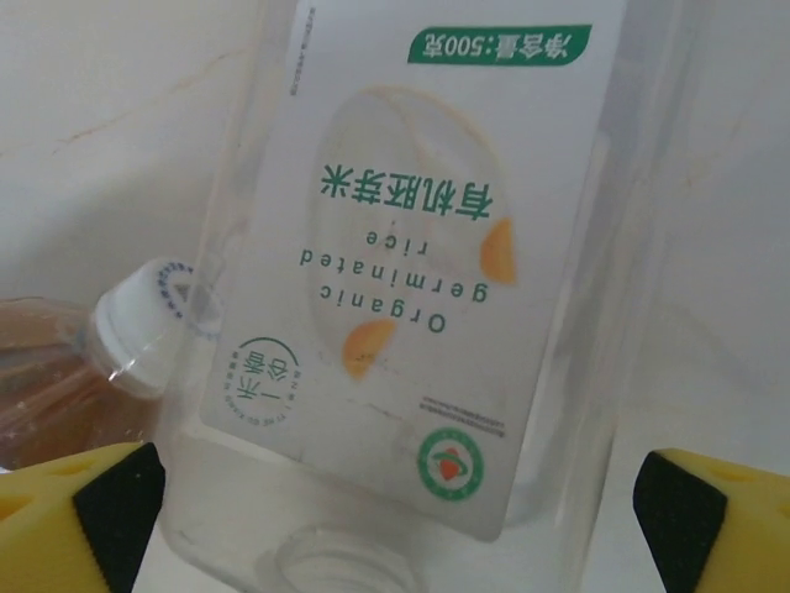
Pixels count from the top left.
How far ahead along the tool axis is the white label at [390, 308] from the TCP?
0.007 m

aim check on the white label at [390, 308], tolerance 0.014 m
no

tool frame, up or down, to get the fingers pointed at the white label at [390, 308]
up

